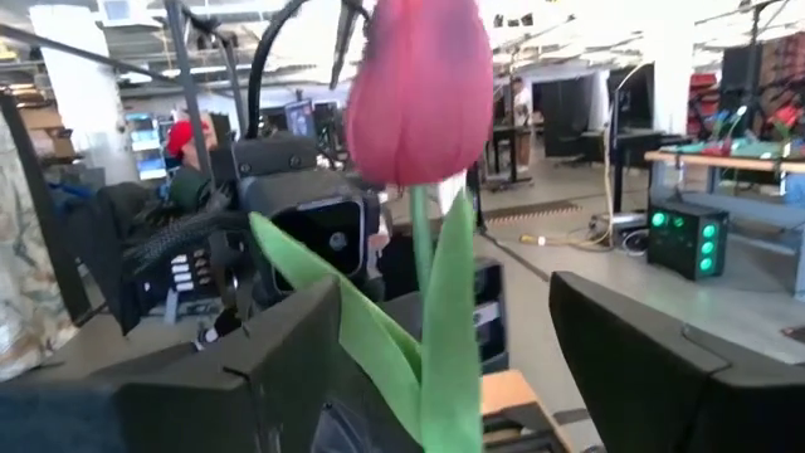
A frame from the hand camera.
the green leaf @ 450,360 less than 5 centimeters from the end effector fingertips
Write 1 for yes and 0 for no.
1
